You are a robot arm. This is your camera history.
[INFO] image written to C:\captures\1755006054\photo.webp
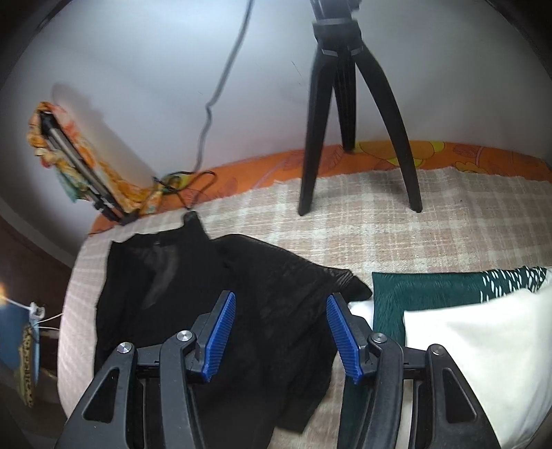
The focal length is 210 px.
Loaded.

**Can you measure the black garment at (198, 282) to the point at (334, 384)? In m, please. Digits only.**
0.149

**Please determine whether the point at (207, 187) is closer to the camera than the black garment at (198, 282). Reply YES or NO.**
NO

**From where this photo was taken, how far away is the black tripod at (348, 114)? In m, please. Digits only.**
0.181

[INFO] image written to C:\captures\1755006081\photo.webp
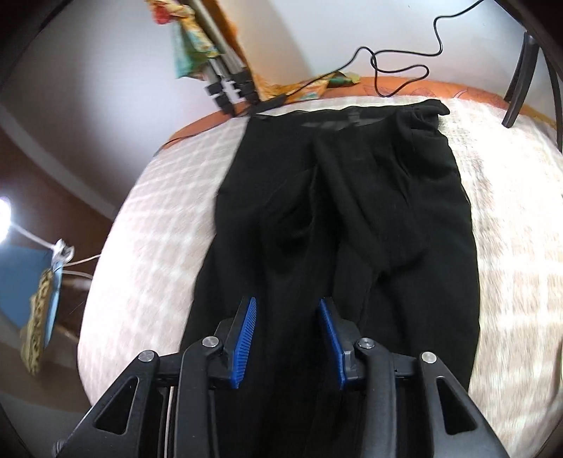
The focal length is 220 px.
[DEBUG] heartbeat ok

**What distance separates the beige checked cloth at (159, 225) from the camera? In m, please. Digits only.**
0.259

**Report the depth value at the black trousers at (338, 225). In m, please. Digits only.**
0.140

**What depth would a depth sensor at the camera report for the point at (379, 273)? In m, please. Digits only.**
0.115

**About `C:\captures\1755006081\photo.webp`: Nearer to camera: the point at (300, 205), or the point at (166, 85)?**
point at (300, 205)

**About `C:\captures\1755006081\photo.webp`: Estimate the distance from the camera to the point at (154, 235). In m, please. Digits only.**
0.256

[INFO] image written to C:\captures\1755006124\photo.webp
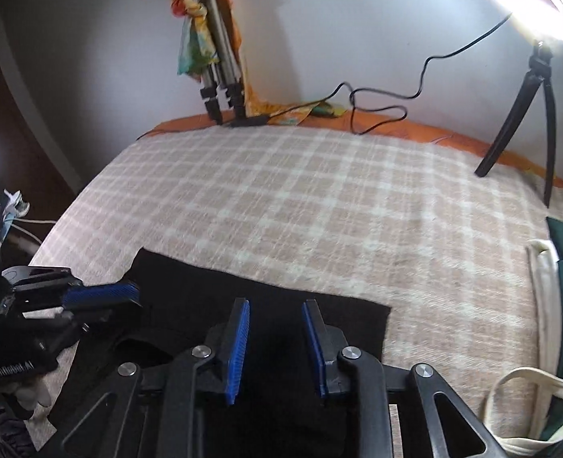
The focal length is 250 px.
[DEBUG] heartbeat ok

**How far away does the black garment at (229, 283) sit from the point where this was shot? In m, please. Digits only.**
0.193

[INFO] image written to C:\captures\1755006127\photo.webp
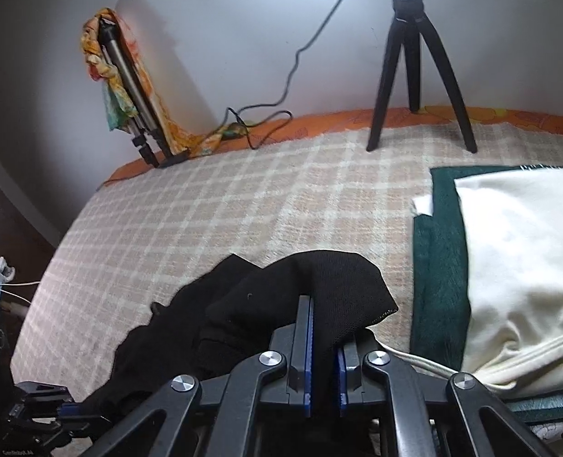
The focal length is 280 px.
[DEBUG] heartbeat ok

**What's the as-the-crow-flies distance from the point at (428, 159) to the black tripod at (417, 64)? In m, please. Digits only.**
0.124

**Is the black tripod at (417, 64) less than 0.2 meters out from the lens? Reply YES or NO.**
NO

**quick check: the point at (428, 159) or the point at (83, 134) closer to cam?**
point at (428, 159)

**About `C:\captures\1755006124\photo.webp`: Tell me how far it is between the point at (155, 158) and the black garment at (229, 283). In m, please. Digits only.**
0.319

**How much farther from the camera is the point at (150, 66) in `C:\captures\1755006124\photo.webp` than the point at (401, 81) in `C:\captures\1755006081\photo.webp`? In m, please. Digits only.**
0.214

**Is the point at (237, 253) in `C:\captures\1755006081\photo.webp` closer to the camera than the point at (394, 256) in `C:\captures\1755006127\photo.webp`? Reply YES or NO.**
YES

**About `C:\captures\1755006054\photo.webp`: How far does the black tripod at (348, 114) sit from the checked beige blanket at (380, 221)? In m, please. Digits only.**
0.113

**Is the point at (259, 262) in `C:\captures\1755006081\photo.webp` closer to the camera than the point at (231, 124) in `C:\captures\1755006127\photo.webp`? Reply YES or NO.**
YES

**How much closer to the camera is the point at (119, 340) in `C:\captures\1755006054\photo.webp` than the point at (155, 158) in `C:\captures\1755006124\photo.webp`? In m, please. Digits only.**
0.190

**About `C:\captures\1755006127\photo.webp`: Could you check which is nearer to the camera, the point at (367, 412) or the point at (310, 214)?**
point at (367, 412)

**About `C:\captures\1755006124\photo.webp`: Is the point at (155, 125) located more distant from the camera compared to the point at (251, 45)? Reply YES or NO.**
YES

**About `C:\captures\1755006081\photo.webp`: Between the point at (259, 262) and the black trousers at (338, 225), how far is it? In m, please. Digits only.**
0.062

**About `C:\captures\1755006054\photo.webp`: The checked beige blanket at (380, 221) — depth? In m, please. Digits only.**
0.180

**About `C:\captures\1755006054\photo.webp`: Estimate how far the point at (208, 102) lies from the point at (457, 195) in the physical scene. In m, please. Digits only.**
0.307

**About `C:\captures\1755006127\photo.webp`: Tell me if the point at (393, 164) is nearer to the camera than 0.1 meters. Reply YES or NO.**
NO

